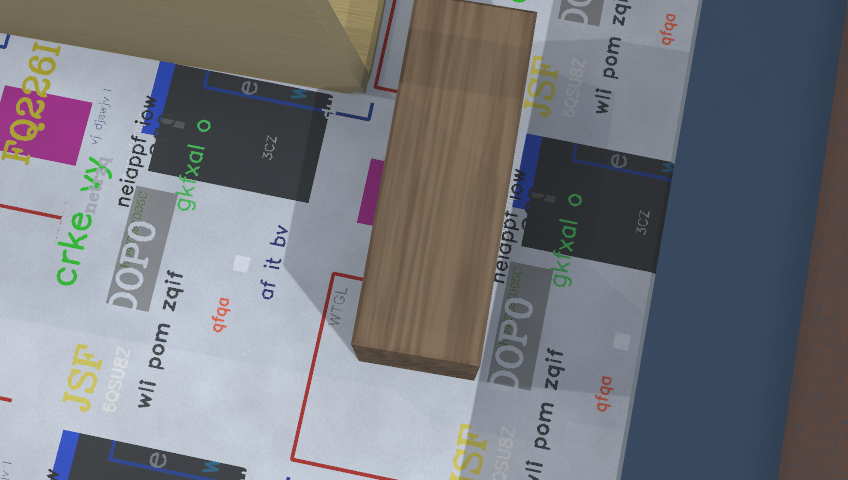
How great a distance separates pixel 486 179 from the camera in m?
0.45

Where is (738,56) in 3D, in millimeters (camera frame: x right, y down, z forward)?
(315, -184, 1259)

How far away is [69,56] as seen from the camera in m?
0.52

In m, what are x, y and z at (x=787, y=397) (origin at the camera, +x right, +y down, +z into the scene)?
(0.344, 0.149, 1.190)

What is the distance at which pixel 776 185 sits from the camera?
1.23 metres

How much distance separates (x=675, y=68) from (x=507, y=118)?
10.2 cm

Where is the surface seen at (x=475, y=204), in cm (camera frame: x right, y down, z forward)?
(1.9, -1.3, 45.2)

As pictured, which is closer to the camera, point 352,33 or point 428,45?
point 428,45

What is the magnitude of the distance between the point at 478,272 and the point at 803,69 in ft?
2.97

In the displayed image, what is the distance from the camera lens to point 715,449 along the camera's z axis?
1.18 meters

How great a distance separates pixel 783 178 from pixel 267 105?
0.83m

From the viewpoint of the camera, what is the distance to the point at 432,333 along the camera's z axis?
44.2 centimetres

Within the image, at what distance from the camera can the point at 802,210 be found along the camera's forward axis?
1227mm

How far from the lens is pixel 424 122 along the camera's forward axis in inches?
18.04

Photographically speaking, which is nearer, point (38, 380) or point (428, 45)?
point (428, 45)

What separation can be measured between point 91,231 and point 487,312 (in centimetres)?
17.2

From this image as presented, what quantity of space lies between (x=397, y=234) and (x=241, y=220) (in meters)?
0.09

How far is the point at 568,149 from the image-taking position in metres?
0.52

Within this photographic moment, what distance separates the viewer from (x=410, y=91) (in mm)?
461

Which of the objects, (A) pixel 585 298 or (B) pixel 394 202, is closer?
(B) pixel 394 202

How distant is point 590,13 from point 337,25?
171 millimetres
